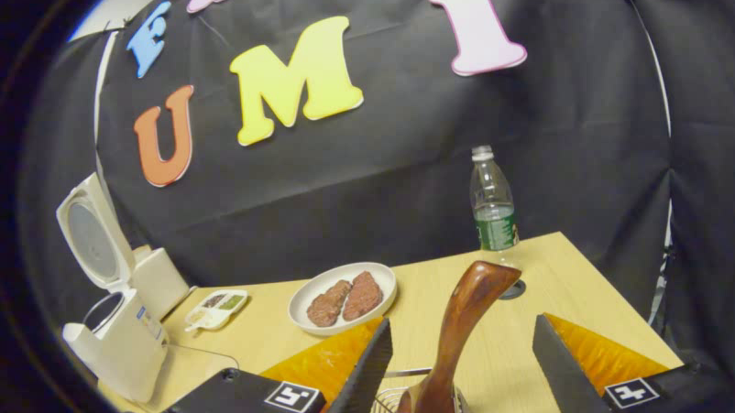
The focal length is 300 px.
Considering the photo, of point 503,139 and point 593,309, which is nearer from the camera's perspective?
point 593,309

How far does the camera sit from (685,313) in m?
0.411

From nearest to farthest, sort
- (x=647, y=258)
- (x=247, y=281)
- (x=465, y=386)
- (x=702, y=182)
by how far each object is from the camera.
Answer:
(x=465, y=386), (x=702, y=182), (x=647, y=258), (x=247, y=281)

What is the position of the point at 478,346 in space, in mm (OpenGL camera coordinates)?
(119, -190, -291)

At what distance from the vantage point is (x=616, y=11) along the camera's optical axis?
37.6 cm

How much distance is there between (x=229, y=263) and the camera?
32.86 inches

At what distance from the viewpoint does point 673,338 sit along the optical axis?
44.8cm

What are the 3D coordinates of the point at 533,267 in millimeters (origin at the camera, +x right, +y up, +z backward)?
(264, -116, -409)

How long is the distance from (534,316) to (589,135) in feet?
1.653

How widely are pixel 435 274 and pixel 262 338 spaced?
34.6 cm

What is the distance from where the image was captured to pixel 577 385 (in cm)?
6.4

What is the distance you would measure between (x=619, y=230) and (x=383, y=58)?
776 mm

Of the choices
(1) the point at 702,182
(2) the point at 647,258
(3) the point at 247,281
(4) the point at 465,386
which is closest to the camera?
(4) the point at 465,386

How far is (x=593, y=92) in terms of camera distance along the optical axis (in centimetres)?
47.7

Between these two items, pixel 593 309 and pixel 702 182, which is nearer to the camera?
pixel 593 309

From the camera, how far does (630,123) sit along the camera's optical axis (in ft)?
1.510

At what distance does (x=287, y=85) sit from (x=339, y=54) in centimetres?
15.7

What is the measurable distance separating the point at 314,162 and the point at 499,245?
1.565ft

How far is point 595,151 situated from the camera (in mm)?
514

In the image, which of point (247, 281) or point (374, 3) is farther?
point (247, 281)

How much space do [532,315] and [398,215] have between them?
42.5 centimetres

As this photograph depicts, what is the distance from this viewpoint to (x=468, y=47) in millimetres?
537

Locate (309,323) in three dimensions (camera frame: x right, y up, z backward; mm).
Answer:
(-106, -209, -436)
